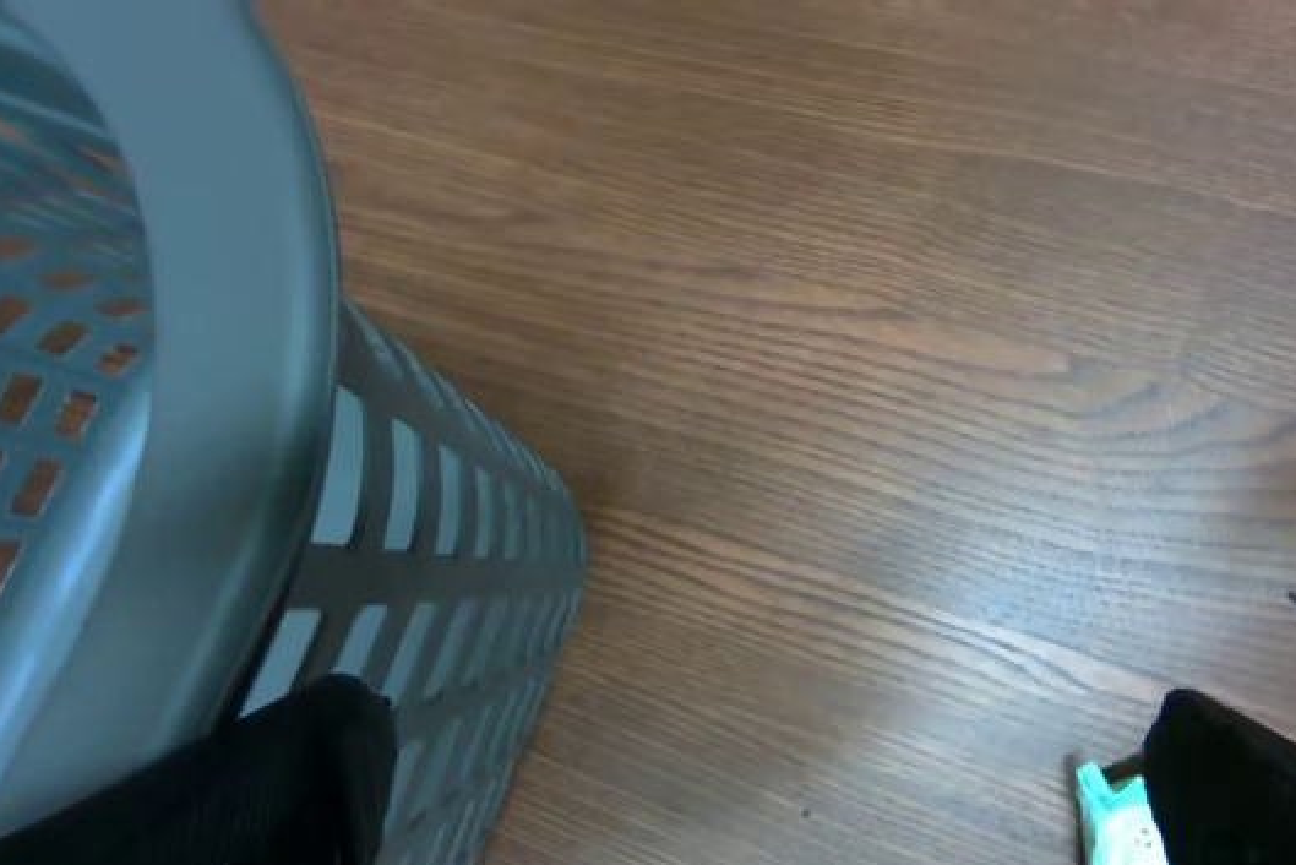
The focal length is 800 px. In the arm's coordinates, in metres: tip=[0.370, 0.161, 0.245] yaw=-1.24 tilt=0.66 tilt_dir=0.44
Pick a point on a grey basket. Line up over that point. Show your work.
Grey basket: pixel (123, 368)
Spot straight below the gripper: (811, 637)
Error right in the picture ≈ -0.258 m
Error up in the picture ≈ 0.099 m
Picture right, in the arm's axes = (cos(yaw), sin(yaw)) = (cos(-1.24), sin(-1.24)) = (0.325, -0.946)
Picture up, in the arm's axes = (-sin(yaw), cos(yaw)) = (0.946, 0.325)
Move = error right × picture right + error up × picture up = -0.258 × (0.325, -0.946) + 0.099 × (0.946, 0.325) = (0.010, 0.276) m
New position = tip + move = (0.370, 0.161) + (0.010, 0.276) = (0.380, 0.437) m
Length of the move = √(0.010² + 0.276²) = 0.276 m
Already lined up (within 0.02 m)? 0.276 ≥ 0.02, so no
